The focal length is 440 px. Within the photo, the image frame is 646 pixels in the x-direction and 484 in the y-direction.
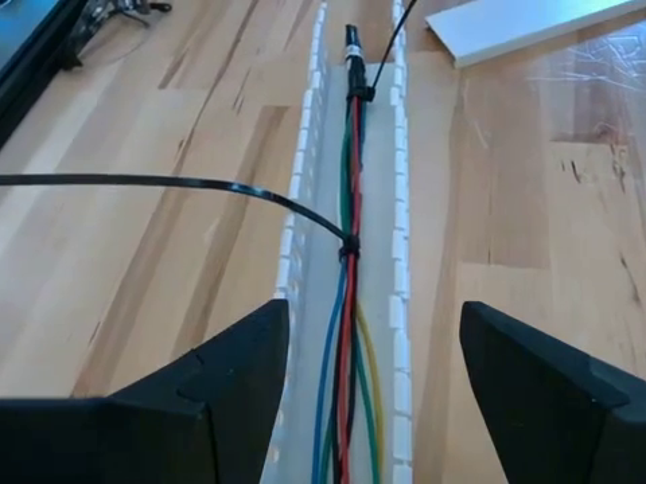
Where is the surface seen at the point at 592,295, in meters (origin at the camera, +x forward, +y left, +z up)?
(0.199, -0.127, -0.025)

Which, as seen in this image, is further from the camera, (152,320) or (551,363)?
(152,320)

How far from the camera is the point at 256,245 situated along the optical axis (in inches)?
9.66

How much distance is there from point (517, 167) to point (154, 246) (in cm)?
21.4

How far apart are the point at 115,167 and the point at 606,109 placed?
1.022ft

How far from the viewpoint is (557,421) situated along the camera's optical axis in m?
0.066

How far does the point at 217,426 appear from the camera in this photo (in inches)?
2.35

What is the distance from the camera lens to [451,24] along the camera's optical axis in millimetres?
304

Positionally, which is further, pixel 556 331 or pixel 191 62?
pixel 191 62

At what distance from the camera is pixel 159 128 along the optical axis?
1.012 ft

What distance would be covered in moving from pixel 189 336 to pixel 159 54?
250 mm

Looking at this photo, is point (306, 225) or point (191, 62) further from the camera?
point (191, 62)

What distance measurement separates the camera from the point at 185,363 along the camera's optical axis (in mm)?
71

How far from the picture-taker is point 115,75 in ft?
1.147

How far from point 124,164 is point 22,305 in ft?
0.347

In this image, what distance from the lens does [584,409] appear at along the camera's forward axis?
0.059 metres

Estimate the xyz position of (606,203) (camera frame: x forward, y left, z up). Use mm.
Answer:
(222, -148, 20)
